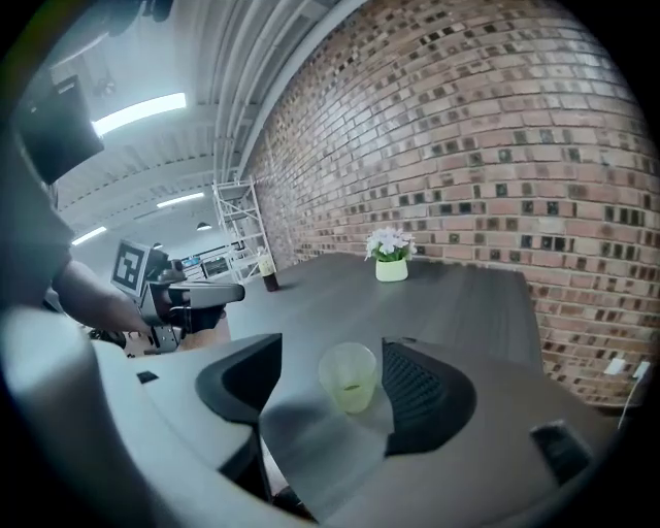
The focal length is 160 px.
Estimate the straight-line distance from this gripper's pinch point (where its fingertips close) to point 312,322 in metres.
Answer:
0.35

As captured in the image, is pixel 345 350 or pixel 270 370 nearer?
pixel 270 370

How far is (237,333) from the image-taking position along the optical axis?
16.81 inches

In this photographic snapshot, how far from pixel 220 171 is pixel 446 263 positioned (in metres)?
3.96

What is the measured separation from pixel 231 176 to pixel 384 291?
431.8 centimetres

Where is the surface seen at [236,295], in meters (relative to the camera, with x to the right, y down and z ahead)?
(-0.134, 0.049, 0.200)

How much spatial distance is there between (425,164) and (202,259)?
5.40 m

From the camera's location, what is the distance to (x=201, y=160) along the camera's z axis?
2317 millimetres

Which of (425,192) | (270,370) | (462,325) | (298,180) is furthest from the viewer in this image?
(298,180)

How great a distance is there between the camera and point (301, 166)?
115.2cm

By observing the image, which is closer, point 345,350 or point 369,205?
point 345,350

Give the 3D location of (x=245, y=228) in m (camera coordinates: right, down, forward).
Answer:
(-1.909, -0.737, 3.228)

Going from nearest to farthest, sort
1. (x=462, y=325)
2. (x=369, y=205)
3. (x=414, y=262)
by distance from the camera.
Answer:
(x=462, y=325), (x=414, y=262), (x=369, y=205)

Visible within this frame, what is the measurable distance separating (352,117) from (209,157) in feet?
11.31

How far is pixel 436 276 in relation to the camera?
514 millimetres

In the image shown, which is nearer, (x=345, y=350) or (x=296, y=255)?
(x=345, y=350)

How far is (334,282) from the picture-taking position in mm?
677

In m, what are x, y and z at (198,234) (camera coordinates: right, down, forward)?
(-4.070, -0.814, 3.918)

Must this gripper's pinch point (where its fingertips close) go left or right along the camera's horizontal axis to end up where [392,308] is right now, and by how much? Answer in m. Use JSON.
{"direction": "right", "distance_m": 0.184}

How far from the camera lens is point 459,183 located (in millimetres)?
450

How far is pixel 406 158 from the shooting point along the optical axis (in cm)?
57.0

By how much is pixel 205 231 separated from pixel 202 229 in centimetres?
11.8

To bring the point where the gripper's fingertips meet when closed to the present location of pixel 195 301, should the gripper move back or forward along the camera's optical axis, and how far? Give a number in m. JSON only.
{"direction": "forward", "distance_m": 0.057}

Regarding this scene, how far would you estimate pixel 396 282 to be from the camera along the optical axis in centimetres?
55.7

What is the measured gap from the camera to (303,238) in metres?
1.51

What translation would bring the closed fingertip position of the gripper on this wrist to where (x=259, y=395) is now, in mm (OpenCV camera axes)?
(-31, 19, -44)

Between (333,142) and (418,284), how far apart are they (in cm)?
93.2
